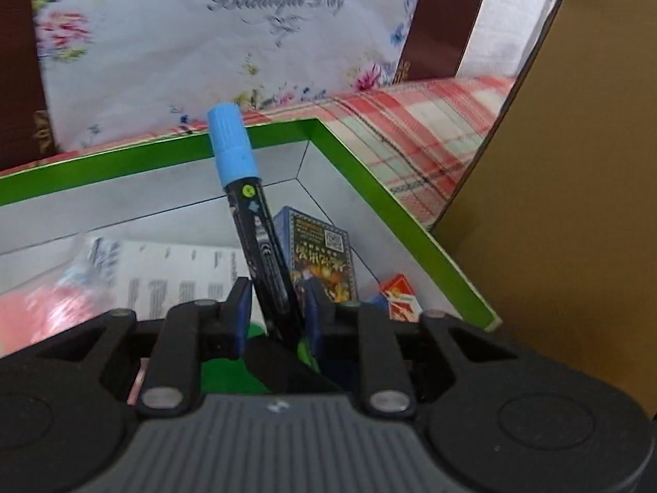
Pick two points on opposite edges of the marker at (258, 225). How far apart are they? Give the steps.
Physical size ≈ 1.3 cm
Edges: (237, 232), (273, 221)
Size in the image = sqrt((273 - 237)^2 + (232 - 221)^2) = 38 px
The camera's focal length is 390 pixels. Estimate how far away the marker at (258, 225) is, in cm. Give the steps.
Distance = focal length * physical size / size in the image = 390 * 1.3 / 38 = 13.3 cm
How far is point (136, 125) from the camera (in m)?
0.36
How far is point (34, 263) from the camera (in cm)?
22.7
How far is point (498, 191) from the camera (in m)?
0.21
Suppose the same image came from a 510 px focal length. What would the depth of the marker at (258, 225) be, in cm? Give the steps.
Distance = focal length * physical size / size in the image = 510 * 1.3 / 38 = 17.4 cm
